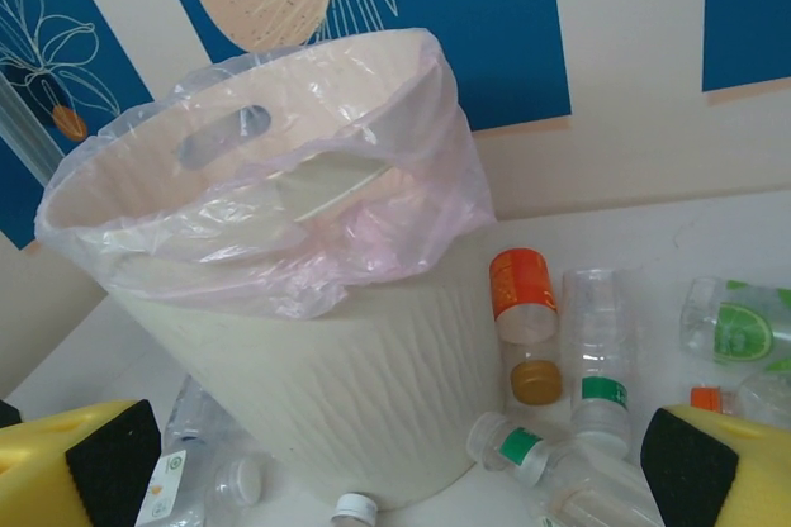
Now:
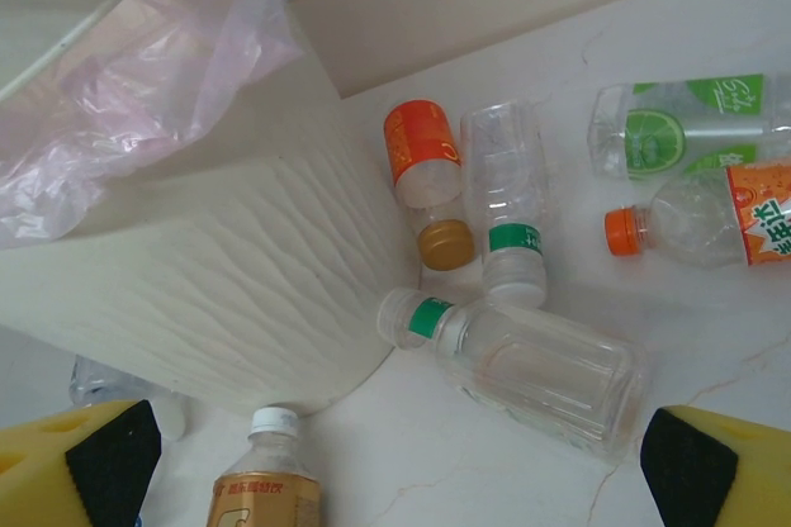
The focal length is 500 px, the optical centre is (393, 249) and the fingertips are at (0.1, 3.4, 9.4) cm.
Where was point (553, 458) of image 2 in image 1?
out of view
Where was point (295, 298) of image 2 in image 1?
[417, 402]
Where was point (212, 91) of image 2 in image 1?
[436, 239]
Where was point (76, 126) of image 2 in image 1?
[338, 244]
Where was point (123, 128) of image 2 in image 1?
[370, 253]
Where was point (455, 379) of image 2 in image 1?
[540, 509]
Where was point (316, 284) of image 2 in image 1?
[436, 394]
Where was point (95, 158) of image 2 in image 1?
[351, 272]
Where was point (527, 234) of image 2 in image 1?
[617, 391]
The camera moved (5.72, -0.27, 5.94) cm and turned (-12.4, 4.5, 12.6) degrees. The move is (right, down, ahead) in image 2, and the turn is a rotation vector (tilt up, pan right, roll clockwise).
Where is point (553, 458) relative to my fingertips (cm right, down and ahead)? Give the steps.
In image 1: out of view, so can't triangulate
Depth by eye ≈ 28.1 cm
Right of the camera = (x − centre x) × depth ÷ focal length = (553 − 393) × 28.1 ÷ 500 = 9.0 cm
Down from the camera = (y − centre y) × depth ÷ focal length = (458 − 249) × 28.1 ÷ 500 = 11.7 cm
Offset = (right, down, depth) − fingertips = (9.0, 11.7, 28.1) − (0.1, 3.4, 9.4) = (8.9, 8.3, 18.7) cm
Between the fingers? no
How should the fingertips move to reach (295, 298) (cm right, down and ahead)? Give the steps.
In image 1: (417, 402)
Lens distortion: small
With the camera's turn undone = (417, 402) rotated by (12.4, -4.5, -12.6) degrees = (398, 286)
Parallax in x = 398 − 295 = 103 px
Pixels from centre = 398 − 393 = 5 px
Depth = (focal length × move right − pixels from centre × move ahead) ÷ parallax = (500 × 5.72 − 5 × 5.94) ÷ 103 = (2860 − 29.7) ÷ 103 = 2830.3 ÷ 103 = 27.5 cm
Right of the camera = (x − centre x) × depth ÷ focal length = (295 − 393) × 27.5 ÷ 500 = -5.4 cm
Down from the camera = (y − centre y) × depth ÷ focal length = (298 − 249) × 27.5 ÷ 500 = 2.7 cm
Offset = (right, down, depth) − fingertips = (-5.4, 2.7, 27.5) − (0.1, 3.4, 9.4) = (-5.5, -0.7, 18.1) cm
Between the fingers? no
